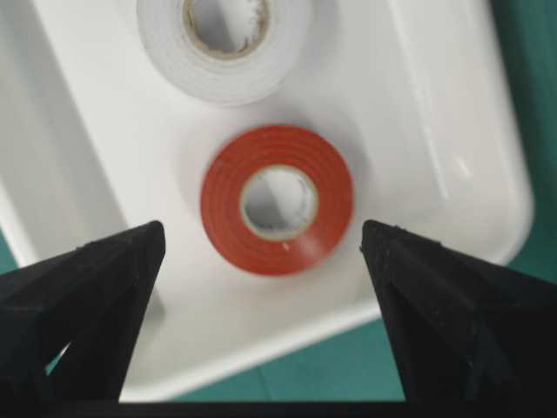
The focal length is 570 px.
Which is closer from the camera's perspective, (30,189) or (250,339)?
(30,189)

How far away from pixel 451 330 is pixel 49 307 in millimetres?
69

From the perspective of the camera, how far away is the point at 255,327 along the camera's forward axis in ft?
0.897

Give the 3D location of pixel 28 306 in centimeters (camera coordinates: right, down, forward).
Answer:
(-4.0, 1.4, 9.2)

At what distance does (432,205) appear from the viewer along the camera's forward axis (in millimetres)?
300

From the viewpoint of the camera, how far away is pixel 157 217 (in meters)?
0.281

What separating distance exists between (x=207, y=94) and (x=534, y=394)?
20.4 cm

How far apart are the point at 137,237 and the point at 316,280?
163mm

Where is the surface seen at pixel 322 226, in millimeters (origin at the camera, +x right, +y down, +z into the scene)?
(23, 5, 275)

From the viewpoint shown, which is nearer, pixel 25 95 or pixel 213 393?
pixel 25 95

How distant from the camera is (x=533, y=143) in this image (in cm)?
29.1

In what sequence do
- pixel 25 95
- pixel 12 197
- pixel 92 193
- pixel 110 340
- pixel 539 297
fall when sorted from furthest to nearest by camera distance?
pixel 92 193 > pixel 25 95 > pixel 12 197 > pixel 110 340 > pixel 539 297

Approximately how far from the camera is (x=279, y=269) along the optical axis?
27.7 cm

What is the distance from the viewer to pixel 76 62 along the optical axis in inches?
10.21

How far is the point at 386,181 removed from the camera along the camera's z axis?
0.963 feet

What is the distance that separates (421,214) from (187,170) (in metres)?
0.125

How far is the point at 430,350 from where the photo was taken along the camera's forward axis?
0.122 meters

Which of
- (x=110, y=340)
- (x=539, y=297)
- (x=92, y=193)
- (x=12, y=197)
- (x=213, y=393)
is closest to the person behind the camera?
(x=539, y=297)

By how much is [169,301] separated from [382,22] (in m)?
0.176

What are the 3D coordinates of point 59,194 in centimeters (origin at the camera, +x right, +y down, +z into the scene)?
(-9.8, -1.0, 25.8)

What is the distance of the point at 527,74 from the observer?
28.2 cm

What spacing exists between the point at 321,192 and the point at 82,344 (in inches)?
6.52

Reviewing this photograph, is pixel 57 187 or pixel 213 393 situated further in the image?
pixel 213 393
